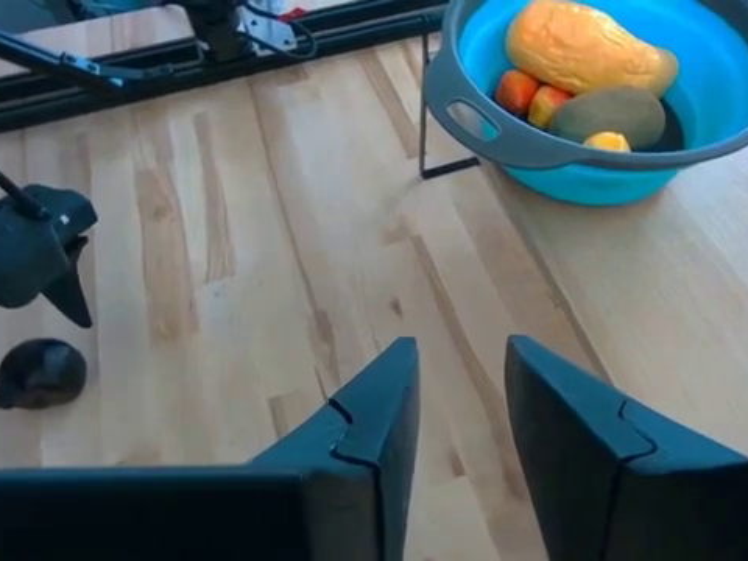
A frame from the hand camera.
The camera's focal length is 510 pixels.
Query: Move the jaws to point at the orange-yellow fruit located at <571, 45>: how far each way?
Result: right by 3.3 in; up by 3.2 in
Query: What side-to-side motion aligns the claw with the round blue bowl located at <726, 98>?
Result: right by 7.1 in
Query: Tell me whether the round blue bowl is above or below the gripper axis in the wrist view, and how far.
Result: up by 2.0 in
Query: If the hand keeps moving straight where it points, how far until the fingertips are level with the orange-yellow fruit located at <571, 45>?
Result: 10.4 in
Query: How far should I advance the hand so its fingertips are level with the round blue bowl?
Result: 9.5 in
